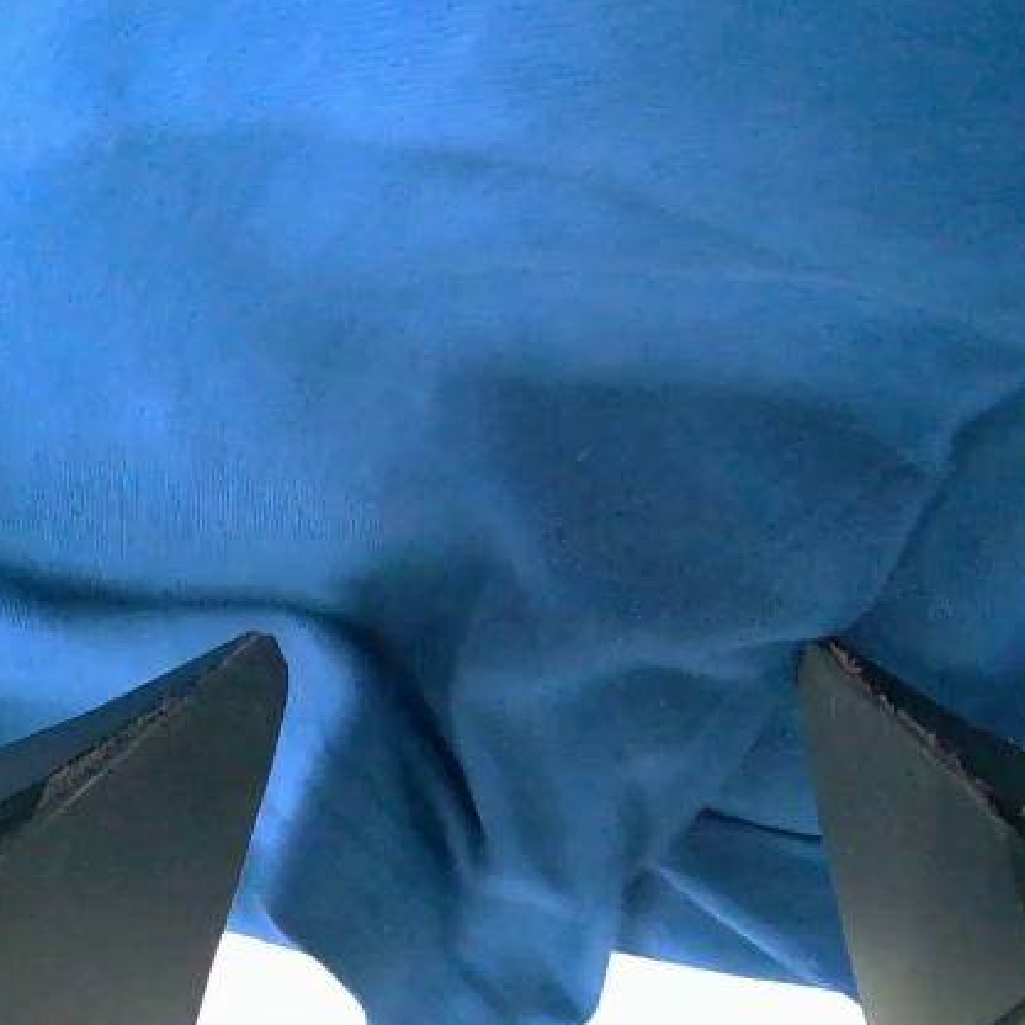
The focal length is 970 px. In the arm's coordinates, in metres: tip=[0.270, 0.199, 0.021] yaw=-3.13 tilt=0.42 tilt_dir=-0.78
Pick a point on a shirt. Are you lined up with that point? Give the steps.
Shirt: at (511, 937)
Spot straight below the gripper: (541, 661)
Gap right in the image ≈ -0.002 m
Gap up in the image ≈ -0.055 m
Image right, in the arm's axes = (cos(yaw), sin(yaw)) = (cos(-3.13), sin(-3.13)) = (-1.000, -0.012)
Image up, in the arm's axes = (-sin(yaw), cos(yaw)) = (0.012, -1.000)
Move = gap right × image right + gap up × image up = -0.002 × (-1.000, -0.012) + (-0.055) × (0.012, -1.000) = (0.001, 0.055) m
New position = tip + move = (0.270, 0.199) + (0.001, 0.055) = (0.271, 0.254) m
Length of the move = √(0.001² + 0.055²) = 0.055 m
Lined up (within 0.02 m)? 0.055 ≥ 0.02, so no
